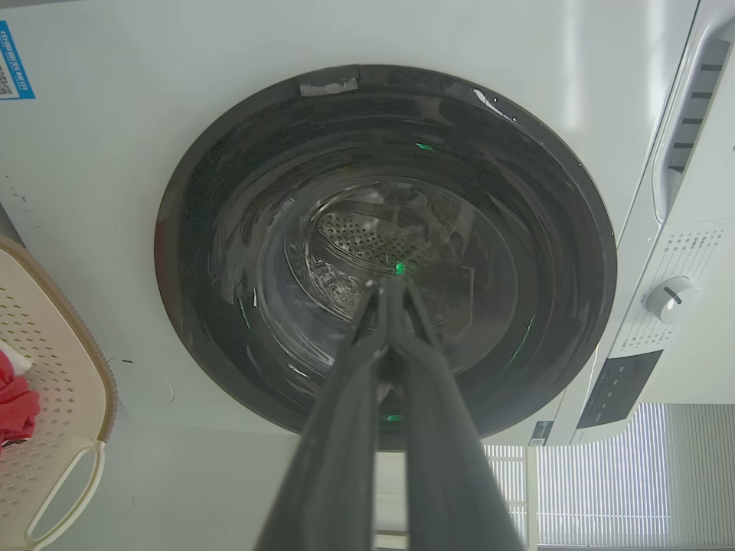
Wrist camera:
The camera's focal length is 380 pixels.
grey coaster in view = No.
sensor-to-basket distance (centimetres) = 46.4
